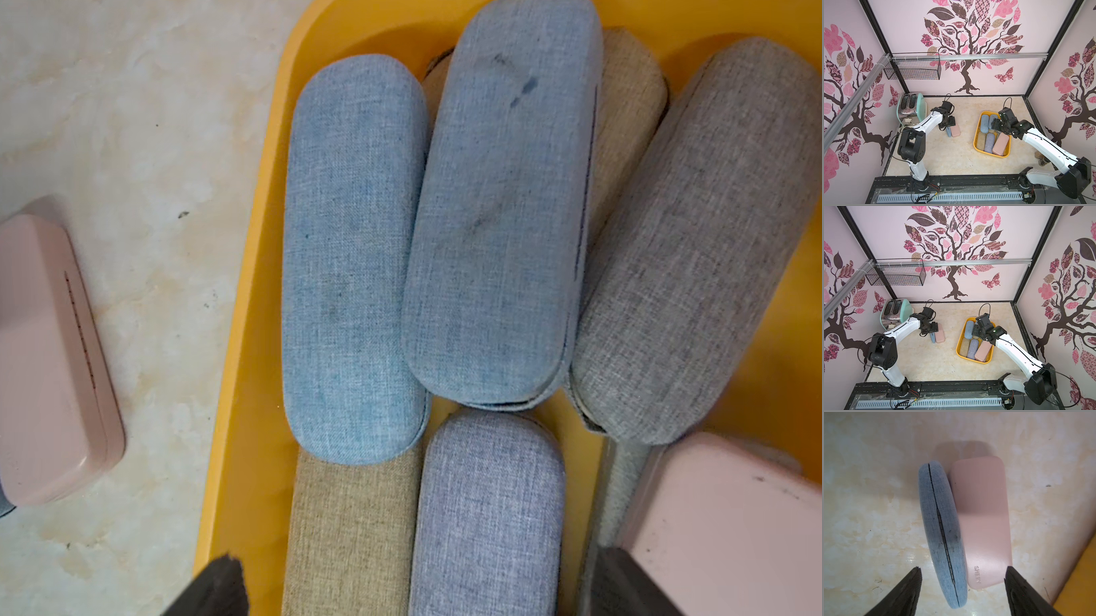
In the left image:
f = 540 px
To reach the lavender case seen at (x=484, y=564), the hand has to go right.
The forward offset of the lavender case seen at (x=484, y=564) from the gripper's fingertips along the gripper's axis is 0.087 m.
